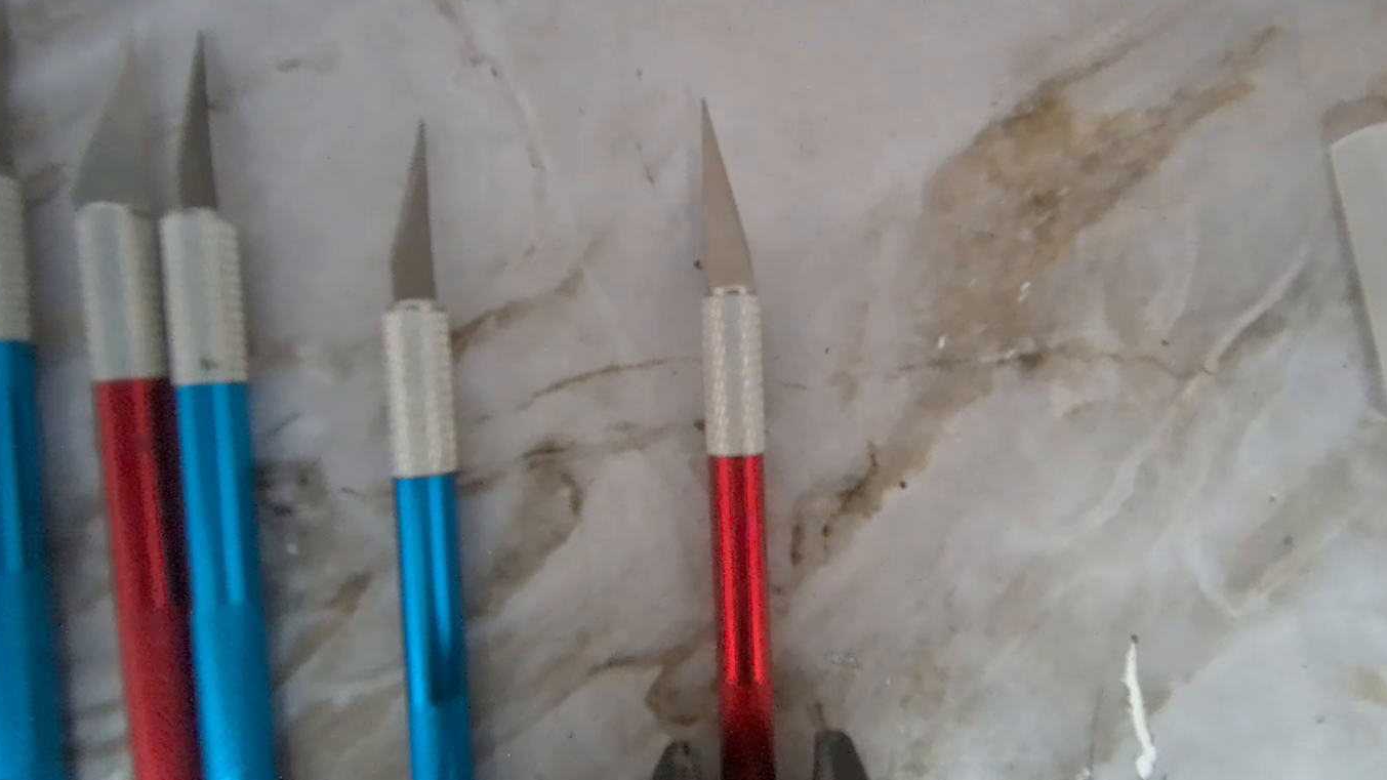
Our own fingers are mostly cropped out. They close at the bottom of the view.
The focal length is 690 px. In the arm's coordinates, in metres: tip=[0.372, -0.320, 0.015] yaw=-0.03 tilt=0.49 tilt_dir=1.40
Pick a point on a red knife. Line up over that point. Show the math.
Red knife: at (736, 576)
Going straight down, the gripper lands at: (747, 776)
Gap right in the picture ≈ -0.002 m
Gap up in the picture ≈ 0.026 m
Picture right, in the arm's axes = (cos(yaw), sin(yaw)) = (cos(-0.03), sin(-0.03)) = (1.000, -0.030)
Picture up, in the arm's axes = (-sin(yaw), cos(yaw)) = (0.030, 1.000)
Move = gap right × picture right + gap up × picture up = -0.002 × (1.000, -0.030) + 0.026 × (0.030, 1.000) = (-0.001, 0.026) m
Target = tip + move = (0.372, -0.320) + (-0.001, 0.026) = (0.371, -0.294) m
Length of the move = √((-0.001)² + 0.026²) = 0.026 m
Already lined up (within 0.02 m)? 0.026 ≥ 0.02, so no
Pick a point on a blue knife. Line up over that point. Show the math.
Blue knife: at (427, 600)
Going straight down, the gripper lands at: (747, 776)
Gap right in the picture ≈ -0.042 m
Gap up in the picture ≈ 0.024 m
Picture right, in the arm's axes = (cos(yaw), sin(yaw)) = (cos(-0.03), sin(-0.03)) = (1.000, -0.030)
Picture up, in the arm's axes = (-sin(yaw), cos(yaw)) = (0.030, 1.000)
Move = gap right × picture right + gap up × picture up = -0.042 × (1.000, -0.030) + 0.024 × (0.030, 1.000) = (-0.041, 0.025) m
Target = tip + move = (0.372, -0.320) + (-0.041, 0.025) = (0.331, -0.295) m
Length of the move = √((-0.041)² + 0.025²) = 0.048 m
Already lined up (within 0.02 m)? 0.048 ≥ 0.02, so no
